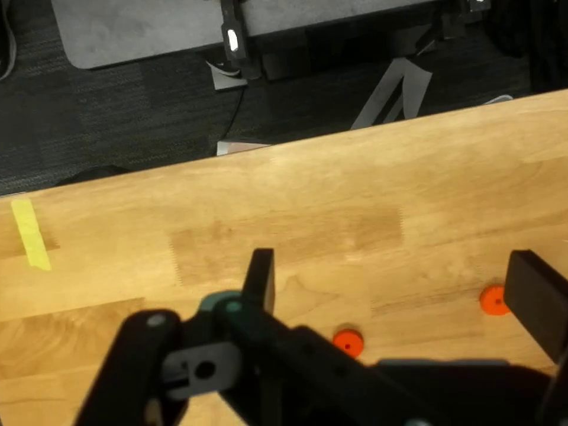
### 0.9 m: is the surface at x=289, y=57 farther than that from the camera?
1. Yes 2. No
1

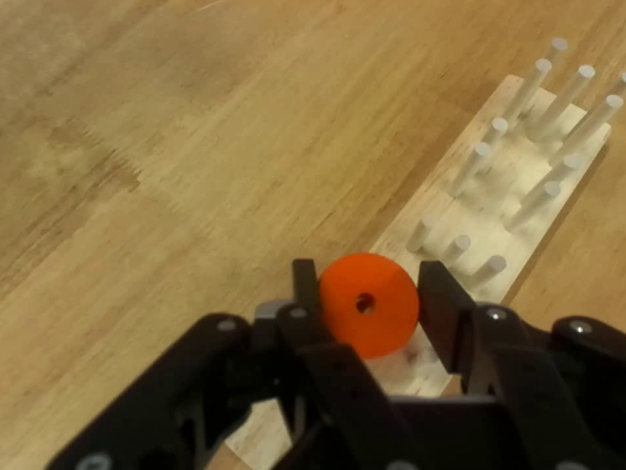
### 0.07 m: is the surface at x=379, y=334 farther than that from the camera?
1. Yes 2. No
1

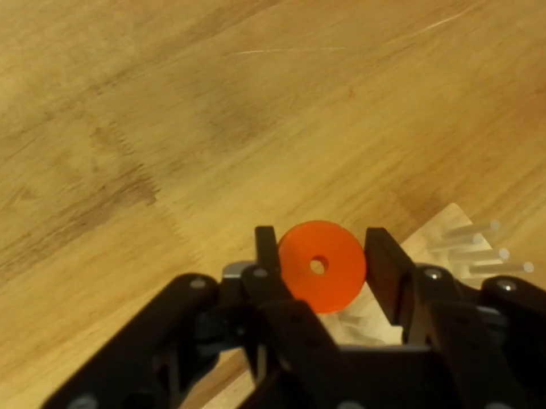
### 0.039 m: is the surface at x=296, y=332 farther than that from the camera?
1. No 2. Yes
2

